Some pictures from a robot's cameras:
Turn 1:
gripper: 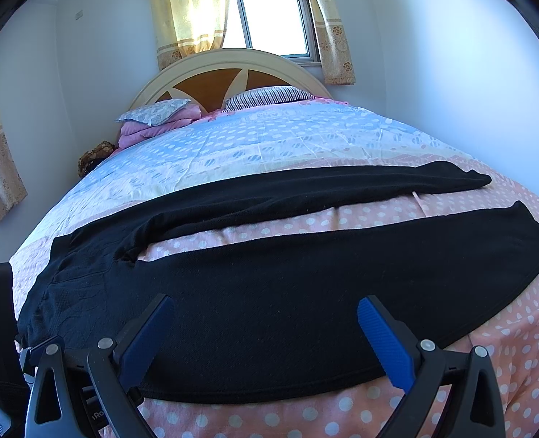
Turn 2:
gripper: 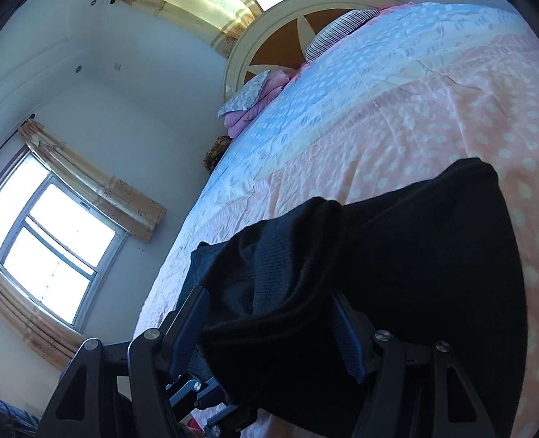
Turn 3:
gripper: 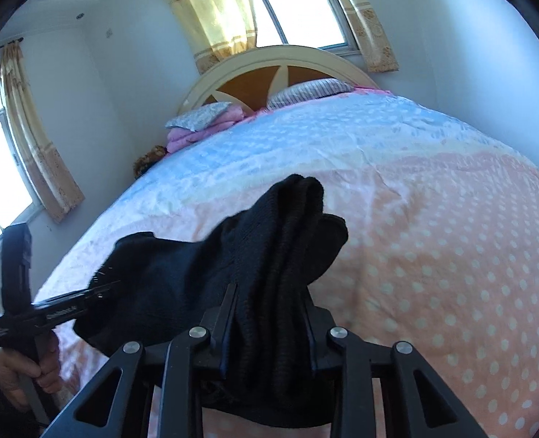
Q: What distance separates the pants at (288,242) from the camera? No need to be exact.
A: Around 112 mm.
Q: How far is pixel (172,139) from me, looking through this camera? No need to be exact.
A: Around 1403 mm.
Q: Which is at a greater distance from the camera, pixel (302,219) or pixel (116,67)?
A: Pixel (116,67).
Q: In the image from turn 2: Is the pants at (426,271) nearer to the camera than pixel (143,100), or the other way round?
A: The pants at (426,271).
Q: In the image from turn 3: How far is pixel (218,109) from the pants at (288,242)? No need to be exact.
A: Around 1452 mm.
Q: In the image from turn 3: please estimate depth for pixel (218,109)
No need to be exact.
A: Around 1315 mm.
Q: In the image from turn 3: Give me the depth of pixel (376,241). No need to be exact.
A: Around 181 mm.
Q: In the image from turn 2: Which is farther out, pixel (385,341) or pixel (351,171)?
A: Pixel (351,171).
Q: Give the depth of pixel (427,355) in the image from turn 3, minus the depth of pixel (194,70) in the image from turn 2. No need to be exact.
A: -1488 mm.
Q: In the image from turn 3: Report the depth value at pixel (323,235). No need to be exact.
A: Around 124 mm.
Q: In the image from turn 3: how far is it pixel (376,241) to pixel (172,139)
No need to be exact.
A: Around 1562 mm.
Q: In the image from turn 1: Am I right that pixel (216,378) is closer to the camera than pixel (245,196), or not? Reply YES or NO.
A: YES.
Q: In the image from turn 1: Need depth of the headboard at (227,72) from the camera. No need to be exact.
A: Around 1437 mm.
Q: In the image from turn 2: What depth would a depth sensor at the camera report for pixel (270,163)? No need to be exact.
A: Around 466 mm.
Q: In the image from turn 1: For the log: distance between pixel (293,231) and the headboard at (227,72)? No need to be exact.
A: Around 1711 mm.
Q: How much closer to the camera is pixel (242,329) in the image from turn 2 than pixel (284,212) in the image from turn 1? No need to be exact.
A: 154 mm.
